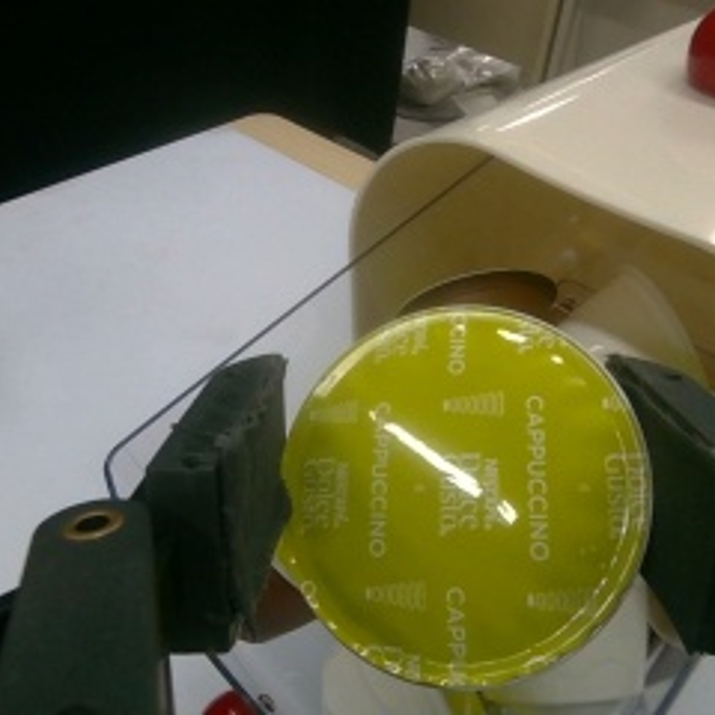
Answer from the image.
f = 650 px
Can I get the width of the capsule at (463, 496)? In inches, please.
1.9 in
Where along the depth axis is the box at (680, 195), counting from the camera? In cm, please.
12.3 cm
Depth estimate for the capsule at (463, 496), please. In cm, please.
8.7 cm
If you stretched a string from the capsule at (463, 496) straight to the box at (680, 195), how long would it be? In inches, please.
3.0 in
